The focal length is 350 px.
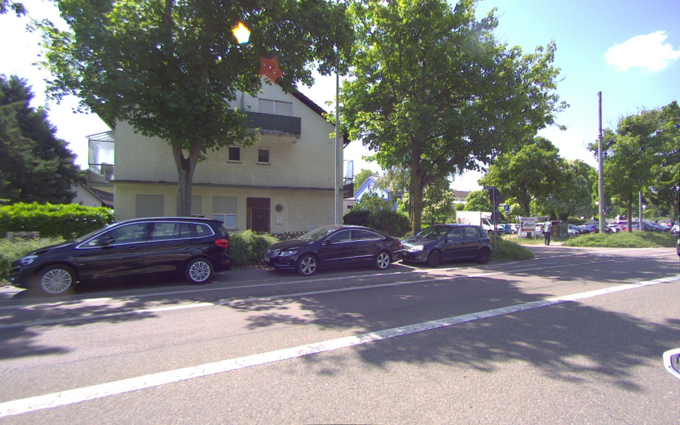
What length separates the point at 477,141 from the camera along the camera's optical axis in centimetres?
1585

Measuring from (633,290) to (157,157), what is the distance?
19.2 meters

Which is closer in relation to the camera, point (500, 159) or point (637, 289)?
point (637, 289)

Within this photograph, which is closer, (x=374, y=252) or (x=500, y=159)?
(x=374, y=252)

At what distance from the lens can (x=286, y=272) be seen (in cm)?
1016

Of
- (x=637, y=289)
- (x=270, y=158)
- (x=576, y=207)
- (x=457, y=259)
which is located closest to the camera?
(x=637, y=289)

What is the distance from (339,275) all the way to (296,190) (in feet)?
37.6

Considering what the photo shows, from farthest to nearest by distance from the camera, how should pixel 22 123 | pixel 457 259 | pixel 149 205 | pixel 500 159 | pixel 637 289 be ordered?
pixel 22 123
pixel 500 159
pixel 149 205
pixel 457 259
pixel 637 289

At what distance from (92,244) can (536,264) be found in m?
12.8

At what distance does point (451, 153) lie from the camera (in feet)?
60.2

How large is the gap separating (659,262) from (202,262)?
14593 mm

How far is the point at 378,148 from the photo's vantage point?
636 inches

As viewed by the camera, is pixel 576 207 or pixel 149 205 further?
pixel 576 207

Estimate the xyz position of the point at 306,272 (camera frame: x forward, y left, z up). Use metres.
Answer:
(10.22, 1.04, -1.60)

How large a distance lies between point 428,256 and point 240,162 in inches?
468

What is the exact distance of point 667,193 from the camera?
111ft

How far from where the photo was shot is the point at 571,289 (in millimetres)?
7148

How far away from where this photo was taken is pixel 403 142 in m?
17.2

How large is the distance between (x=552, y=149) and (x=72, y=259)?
116ft

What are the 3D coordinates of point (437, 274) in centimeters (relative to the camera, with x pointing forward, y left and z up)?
(973, -265, -159)

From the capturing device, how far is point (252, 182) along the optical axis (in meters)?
19.5

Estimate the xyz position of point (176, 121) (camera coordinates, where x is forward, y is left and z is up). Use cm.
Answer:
(1002, 476, 259)

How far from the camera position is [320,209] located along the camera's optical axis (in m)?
21.0
